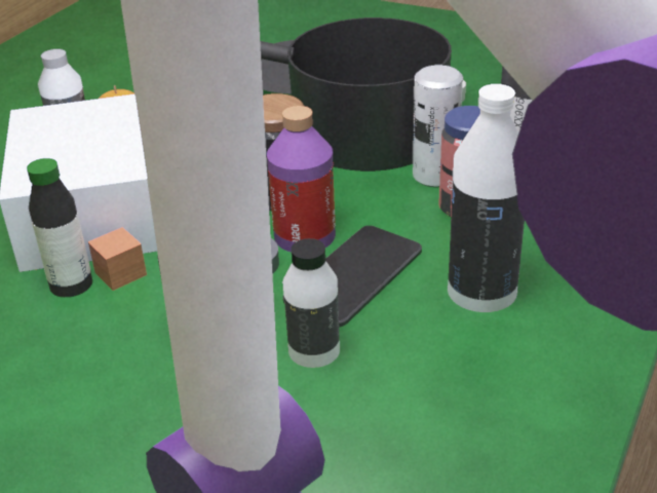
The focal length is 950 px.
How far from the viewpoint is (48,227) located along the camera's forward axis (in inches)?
36.08

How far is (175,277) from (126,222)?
508 mm

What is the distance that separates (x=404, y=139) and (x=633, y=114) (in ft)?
2.90

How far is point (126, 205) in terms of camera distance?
98.7cm

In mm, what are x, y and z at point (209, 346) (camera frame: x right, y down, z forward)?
(-67, 57, 533)

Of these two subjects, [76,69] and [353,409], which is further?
[76,69]

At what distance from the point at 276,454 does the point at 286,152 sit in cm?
41.1

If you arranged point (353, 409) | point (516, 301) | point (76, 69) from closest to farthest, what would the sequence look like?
1. point (353, 409)
2. point (516, 301)
3. point (76, 69)

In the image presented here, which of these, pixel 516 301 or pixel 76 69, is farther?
pixel 76 69

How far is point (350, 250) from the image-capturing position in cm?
100.3

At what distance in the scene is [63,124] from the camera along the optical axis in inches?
42.33

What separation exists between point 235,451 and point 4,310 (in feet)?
1.51

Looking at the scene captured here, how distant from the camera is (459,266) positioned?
910 millimetres

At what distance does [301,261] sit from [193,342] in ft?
0.94

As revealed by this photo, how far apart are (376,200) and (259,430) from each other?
0.54 meters

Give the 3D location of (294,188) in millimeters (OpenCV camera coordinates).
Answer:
(-35, -59, 967)

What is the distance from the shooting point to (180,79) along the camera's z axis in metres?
0.43

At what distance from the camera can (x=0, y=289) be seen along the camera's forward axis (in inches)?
38.71

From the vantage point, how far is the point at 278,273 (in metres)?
0.99

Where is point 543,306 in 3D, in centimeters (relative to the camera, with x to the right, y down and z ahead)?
(21.0, 5.9, 93.0)

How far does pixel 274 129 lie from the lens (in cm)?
101.8

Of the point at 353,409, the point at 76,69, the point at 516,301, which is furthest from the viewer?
the point at 76,69
